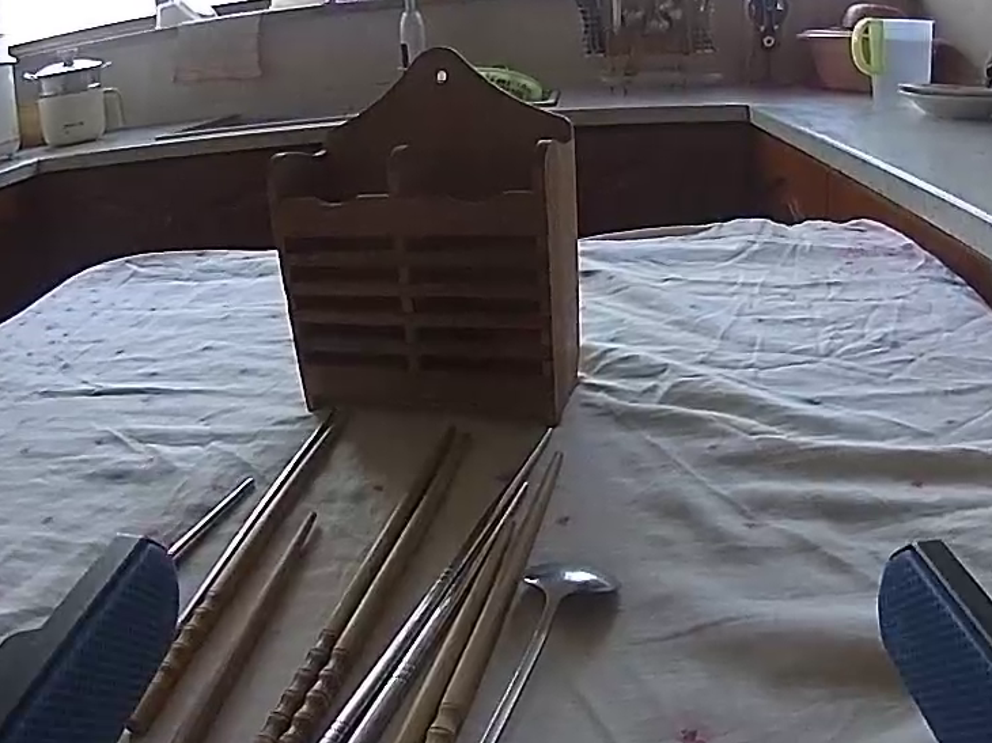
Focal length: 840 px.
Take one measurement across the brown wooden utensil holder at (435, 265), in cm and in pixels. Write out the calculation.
Physical size ≈ 18.4 cm
Edge pixels: (421, 53), (426, 412)
Size in pixels = sqrt((426 - 421)^2 + (412 - 53)^2) = 359 px
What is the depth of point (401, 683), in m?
0.227
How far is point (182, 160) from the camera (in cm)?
142.6
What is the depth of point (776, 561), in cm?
27.5
